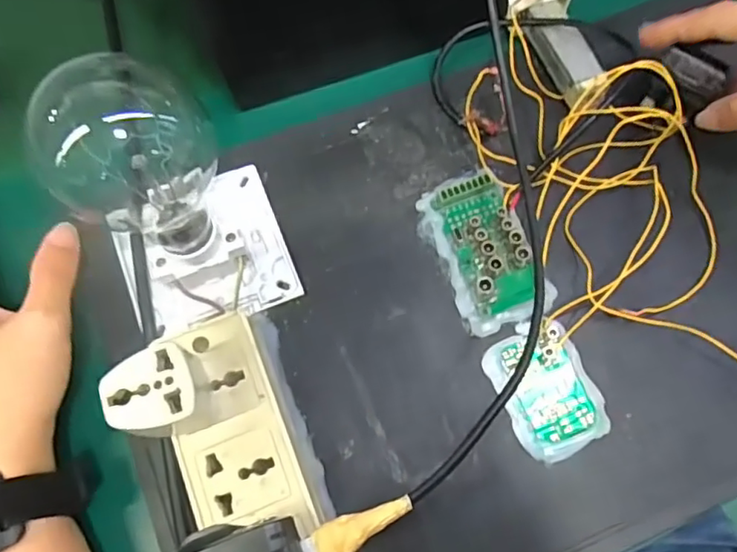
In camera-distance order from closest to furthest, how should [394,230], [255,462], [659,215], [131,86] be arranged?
[131,86], [255,462], [659,215], [394,230]

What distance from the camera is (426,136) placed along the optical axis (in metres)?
0.369

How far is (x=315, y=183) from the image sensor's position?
362 millimetres

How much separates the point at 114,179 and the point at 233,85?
0.484ft

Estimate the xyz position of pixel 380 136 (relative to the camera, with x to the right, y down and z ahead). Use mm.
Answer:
(8, -84, 370)

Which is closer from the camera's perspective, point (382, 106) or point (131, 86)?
point (131, 86)

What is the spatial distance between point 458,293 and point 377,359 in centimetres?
5.8

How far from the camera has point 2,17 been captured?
2.406ft

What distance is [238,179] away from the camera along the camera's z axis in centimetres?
36.1

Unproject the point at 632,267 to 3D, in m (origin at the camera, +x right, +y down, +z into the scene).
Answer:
(0.139, -0.004, 0.304)

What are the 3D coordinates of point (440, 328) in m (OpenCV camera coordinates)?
(0.040, 0.029, 0.327)

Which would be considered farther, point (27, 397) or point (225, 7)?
point (225, 7)

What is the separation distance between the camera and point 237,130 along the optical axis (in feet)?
1.229

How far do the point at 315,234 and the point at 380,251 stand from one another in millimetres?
39

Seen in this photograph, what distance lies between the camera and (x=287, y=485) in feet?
0.897

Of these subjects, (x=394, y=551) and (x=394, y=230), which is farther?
(x=394, y=230)

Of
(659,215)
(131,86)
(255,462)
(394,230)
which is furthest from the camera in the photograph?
(394,230)

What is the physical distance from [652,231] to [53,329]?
30.6cm

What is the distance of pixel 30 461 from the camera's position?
27.8cm

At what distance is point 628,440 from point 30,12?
802 mm

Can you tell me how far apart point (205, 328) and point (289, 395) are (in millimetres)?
55

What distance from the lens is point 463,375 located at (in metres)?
0.315

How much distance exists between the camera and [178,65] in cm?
40.2
